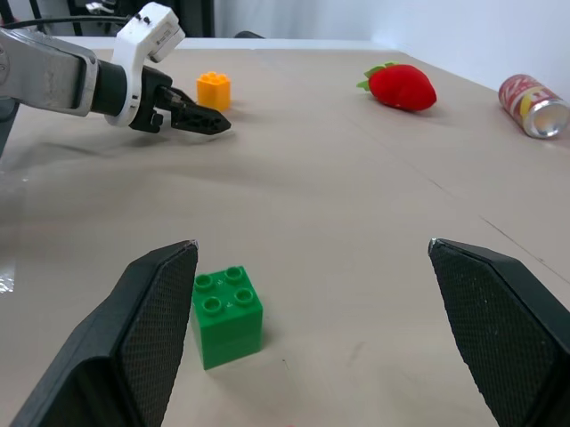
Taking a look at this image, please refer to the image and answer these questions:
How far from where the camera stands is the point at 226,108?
18.38 inches

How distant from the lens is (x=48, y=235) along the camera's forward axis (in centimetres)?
24.6

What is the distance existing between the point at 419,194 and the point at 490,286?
0.279 meters

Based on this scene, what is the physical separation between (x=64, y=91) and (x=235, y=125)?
18.3 centimetres

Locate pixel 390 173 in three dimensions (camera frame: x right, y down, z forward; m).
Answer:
(0.113, -0.041, 0.361)

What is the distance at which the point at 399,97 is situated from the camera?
1.695 feet

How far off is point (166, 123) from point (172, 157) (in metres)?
0.082

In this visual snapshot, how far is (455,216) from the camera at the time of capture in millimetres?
309

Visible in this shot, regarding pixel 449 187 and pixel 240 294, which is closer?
pixel 240 294

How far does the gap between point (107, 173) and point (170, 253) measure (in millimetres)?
273

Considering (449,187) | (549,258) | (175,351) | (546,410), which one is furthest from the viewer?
(449,187)

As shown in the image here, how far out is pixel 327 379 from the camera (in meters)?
0.178

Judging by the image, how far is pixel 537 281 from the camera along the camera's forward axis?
0.231 feet

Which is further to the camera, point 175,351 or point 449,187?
point 449,187

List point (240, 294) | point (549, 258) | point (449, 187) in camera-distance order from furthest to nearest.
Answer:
1. point (449, 187)
2. point (549, 258)
3. point (240, 294)

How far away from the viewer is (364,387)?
0.573 ft

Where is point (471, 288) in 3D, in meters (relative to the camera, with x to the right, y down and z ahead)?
(0.044, 0.017, 0.080)

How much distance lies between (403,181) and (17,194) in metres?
0.346

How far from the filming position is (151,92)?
1.106 feet

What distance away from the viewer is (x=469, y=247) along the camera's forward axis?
86 millimetres

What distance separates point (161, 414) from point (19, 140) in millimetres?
389

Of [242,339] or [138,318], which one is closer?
[138,318]

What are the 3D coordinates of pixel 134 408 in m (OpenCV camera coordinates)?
(-0.026, 0.034, 0.061)
